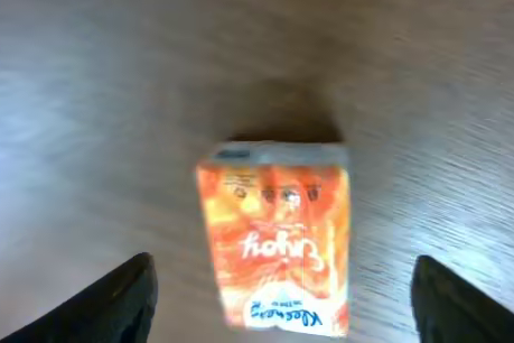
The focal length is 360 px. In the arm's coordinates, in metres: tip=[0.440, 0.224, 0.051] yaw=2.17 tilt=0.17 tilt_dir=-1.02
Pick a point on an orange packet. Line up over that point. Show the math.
Orange packet: at (274, 189)
Spot straight below the gripper: (294, 220)
Offset right in the picture ≈ -0.006 m
Offset up in the picture ≈ 0.010 m
Picture right, in the arm's axes = (cos(yaw), sin(yaw)) = (cos(2.17), sin(2.17)) = (-0.564, 0.826)
Picture up, in the arm's axes = (-sin(yaw), cos(yaw)) = (-0.826, -0.564)
Move = offset right × picture right + offset up × picture up = -0.006 × (-0.564, 0.826) + 0.010 × (-0.826, -0.564) = (-0.005, -0.011) m
New position = tip + move = (0.440, 0.224) + (-0.005, -0.011) = (0.435, 0.213) m
Distance to move = √((-0.005)² + (-0.011)²) = 0.012 m
Lined up to begin with (within 0.02 m)? 0.012 < 0.02, so yes
